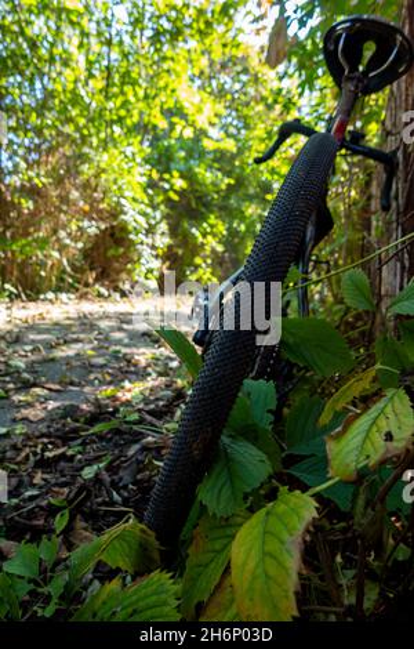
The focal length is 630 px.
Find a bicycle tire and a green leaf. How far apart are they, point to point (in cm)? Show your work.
Bicycle tire: pixel (236, 345), depth ≈ 81.6 cm
Green leaf: pixel (271, 558), depth ≈ 60.1 cm
Gap across the image ≈ 19.7 cm
Depth gap = 81.6 - 60.1 = 21.5 cm
Distance = sqrt(gap across the image^2 + depth gap^2) = sqrt(19.7^2 + 21.5^2) = 29.2 cm
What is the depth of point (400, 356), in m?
0.787
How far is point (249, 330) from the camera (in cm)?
81.7
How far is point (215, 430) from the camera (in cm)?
79.7
